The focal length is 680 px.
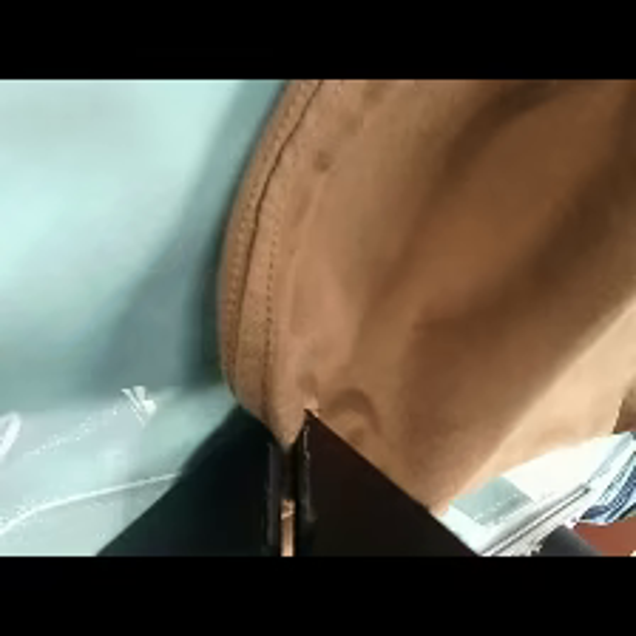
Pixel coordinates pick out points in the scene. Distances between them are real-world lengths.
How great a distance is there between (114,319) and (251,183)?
0.039 meters

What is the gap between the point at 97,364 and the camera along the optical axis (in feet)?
0.457

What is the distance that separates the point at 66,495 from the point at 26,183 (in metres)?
0.078

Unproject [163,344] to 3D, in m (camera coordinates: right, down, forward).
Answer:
(-0.029, 0.003, 0.148)

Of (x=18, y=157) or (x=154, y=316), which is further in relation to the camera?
(x=154, y=316)

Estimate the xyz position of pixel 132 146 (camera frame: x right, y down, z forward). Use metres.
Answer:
(-0.028, -0.032, 0.117)

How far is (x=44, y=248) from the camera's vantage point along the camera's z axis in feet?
0.384

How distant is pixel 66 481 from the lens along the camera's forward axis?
0.153 m

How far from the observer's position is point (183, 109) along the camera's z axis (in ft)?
0.395

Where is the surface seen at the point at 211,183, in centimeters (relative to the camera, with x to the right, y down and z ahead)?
(-1.7, -2.9, 13.3)

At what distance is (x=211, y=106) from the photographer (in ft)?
0.407

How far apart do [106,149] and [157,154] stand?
0.034 feet

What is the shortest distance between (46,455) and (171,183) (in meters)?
0.064

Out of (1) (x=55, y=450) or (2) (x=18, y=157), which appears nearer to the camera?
(2) (x=18, y=157)

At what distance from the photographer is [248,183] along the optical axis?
0.137 m

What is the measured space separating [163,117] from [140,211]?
18 millimetres

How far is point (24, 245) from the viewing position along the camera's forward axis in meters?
0.114

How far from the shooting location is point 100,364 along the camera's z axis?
0.459 feet

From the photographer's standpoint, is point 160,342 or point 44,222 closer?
point 44,222

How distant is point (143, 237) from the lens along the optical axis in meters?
0.129

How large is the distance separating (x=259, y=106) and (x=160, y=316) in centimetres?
4.7
